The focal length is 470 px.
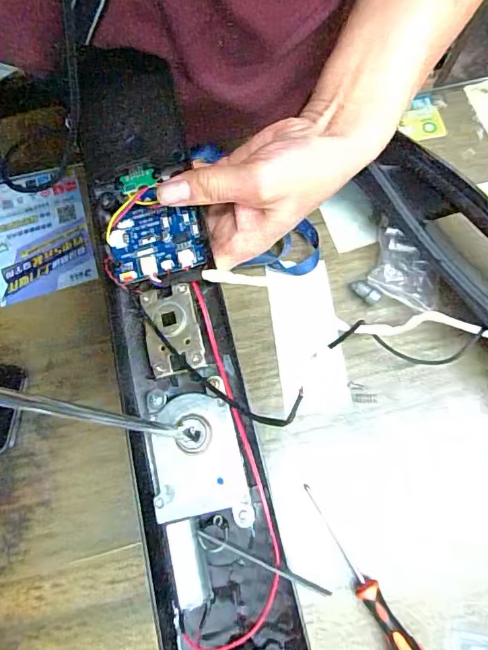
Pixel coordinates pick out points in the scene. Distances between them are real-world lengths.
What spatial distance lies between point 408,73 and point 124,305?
0.24 meters

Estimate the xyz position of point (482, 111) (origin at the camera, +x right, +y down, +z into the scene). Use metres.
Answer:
(0.251, -0.231, 0.493)

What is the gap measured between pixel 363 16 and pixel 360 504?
36.0 centimetres

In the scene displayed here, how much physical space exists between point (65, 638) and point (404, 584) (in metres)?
0.26

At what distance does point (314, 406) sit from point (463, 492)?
0.13 meters

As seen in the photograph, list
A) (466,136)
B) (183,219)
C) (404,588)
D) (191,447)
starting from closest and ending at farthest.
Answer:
(191,447), (183,219), (404,588), (466,136)

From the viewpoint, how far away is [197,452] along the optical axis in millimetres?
271

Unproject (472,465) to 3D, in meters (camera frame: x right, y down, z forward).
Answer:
(0.184, 0.110, 0.410)

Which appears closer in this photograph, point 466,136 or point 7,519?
point 7,519

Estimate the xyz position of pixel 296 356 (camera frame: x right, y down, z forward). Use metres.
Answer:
(0.045, 0.024, 0.432)

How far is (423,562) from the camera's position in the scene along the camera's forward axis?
38.9 cm

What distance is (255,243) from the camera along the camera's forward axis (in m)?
0.30

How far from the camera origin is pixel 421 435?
1.359 ft

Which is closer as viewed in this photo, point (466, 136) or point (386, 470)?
point (386, 470)

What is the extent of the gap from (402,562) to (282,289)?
23.5cm

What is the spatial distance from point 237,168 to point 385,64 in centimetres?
12.2

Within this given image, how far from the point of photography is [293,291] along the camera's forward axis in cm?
44.4

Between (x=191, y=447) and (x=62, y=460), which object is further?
(x=62, y=460)

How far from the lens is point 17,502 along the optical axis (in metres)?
0.40

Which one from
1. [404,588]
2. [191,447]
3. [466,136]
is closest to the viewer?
[191,447]

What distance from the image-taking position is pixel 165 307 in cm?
28.5

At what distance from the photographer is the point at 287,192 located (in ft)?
0.90

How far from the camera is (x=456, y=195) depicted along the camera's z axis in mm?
378
